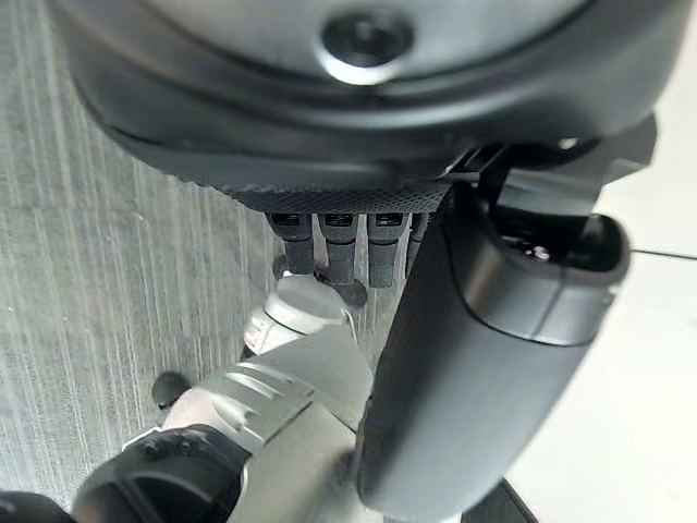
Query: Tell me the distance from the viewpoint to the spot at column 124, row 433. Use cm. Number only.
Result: 65.3
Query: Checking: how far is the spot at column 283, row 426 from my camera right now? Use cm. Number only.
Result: 13.1
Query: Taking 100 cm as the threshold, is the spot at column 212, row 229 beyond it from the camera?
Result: No
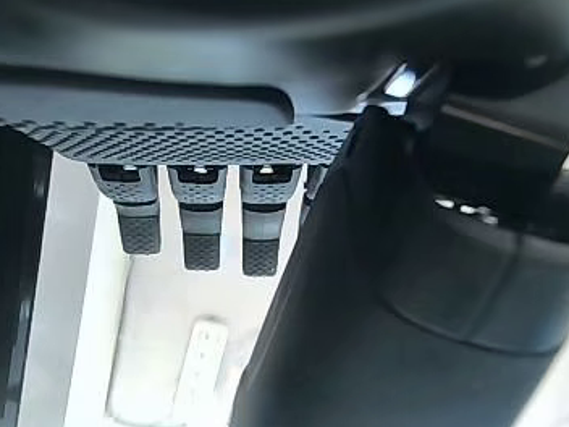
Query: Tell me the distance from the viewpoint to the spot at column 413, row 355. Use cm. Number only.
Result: 5.5
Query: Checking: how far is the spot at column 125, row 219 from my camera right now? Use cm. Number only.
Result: 17.9
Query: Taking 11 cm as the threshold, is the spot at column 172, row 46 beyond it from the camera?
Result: No
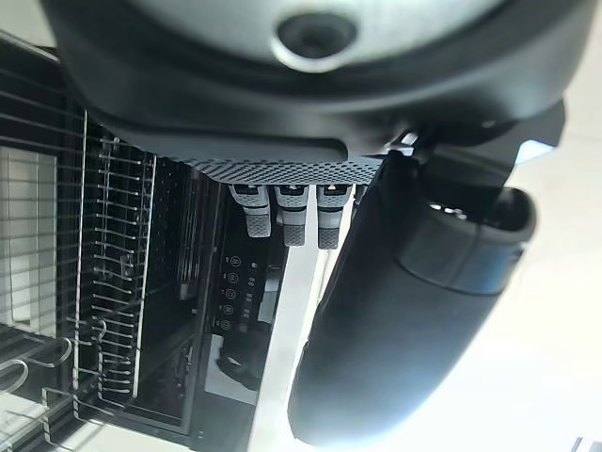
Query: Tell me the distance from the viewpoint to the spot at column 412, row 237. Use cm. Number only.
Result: 5.0
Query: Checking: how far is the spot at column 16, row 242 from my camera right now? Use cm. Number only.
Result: 38.5
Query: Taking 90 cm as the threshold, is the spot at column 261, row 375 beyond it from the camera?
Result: No
